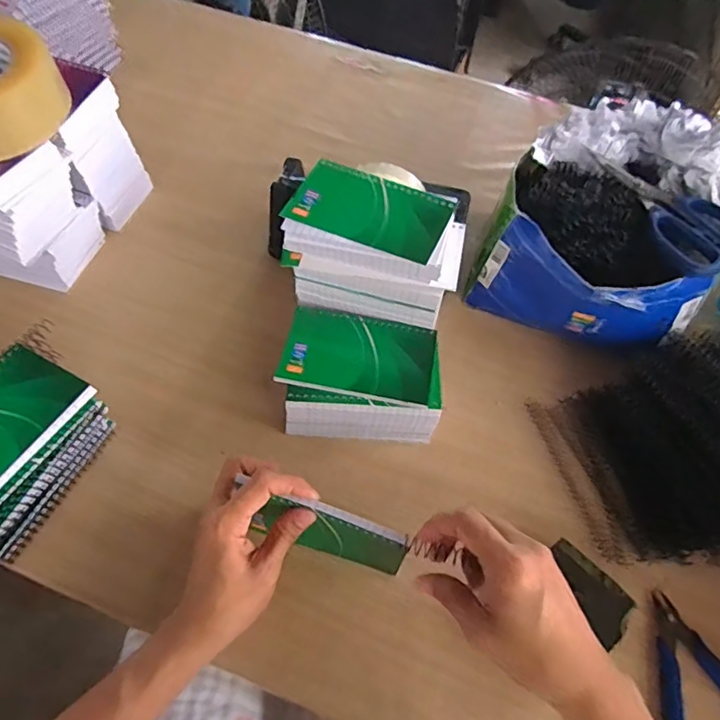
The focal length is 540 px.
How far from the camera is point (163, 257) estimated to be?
62.7 cm

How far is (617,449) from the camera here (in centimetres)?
50.2

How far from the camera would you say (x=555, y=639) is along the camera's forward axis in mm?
301

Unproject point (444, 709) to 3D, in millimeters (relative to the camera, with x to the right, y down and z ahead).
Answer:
(60, 247, 385)

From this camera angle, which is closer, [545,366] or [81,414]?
[81,414]

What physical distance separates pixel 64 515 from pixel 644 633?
0.47m

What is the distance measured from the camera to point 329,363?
466 mm

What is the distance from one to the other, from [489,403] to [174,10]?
0.90m

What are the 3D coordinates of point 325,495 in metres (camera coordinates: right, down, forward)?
(-0.029, 0.114, 0.455)

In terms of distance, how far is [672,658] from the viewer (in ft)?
1.34

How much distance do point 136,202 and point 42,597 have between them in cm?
108.1

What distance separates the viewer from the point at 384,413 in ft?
1.50

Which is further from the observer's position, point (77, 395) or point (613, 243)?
point (613, 243)

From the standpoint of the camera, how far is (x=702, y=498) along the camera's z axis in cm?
45.3

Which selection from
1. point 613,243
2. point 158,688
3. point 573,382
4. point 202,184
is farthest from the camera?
point 202,184

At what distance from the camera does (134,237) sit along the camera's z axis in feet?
2.09

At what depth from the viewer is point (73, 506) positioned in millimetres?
452

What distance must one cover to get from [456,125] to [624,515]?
1.931 ft

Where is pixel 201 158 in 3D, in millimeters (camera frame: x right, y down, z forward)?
(-201, -256, 691)

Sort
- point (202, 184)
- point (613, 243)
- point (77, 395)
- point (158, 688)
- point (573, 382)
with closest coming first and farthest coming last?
point (158, 688) < point (77, 395) < point (613, 243) < point (573, 382) < point (202, 184)

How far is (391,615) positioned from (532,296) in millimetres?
319

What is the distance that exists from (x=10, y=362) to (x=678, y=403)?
56.2 cm
